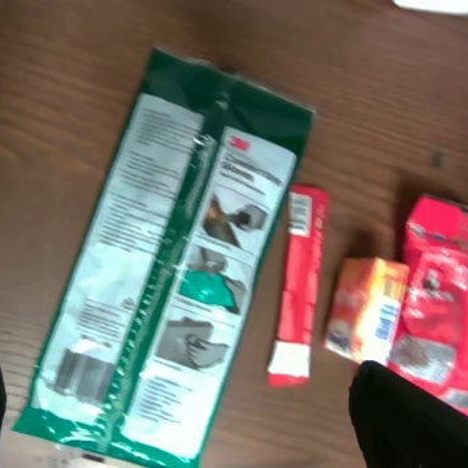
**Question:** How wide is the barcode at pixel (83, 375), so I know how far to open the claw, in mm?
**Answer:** 36 mm

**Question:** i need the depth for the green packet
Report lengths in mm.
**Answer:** 305 mm

